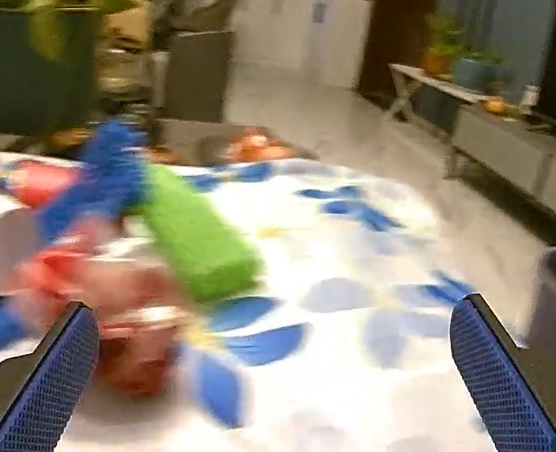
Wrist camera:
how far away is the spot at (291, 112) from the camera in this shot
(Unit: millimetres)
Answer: About 3232 millimetres.
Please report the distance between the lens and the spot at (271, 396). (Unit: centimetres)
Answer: About 23 centimetres.
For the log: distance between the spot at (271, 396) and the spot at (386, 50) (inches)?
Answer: About 160 inches.
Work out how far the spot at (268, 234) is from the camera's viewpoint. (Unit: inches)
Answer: About 14 inches.
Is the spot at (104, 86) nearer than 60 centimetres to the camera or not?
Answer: Nope.
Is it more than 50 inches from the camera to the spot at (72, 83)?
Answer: Nope.
